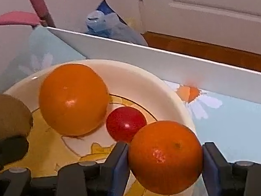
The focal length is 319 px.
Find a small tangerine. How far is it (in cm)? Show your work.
Location: (165, 157)
Endpoints: (165, 120), (165, 195)
Size in the image = 195 - 120 = 75 px
Physical size: about 3.2 cm
Depth = focal length * physical size / size in the image = 319 * 3.2 / 75 = 13.6 cm
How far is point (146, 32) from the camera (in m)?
1.554
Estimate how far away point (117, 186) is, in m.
0.103
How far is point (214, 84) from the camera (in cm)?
28.7
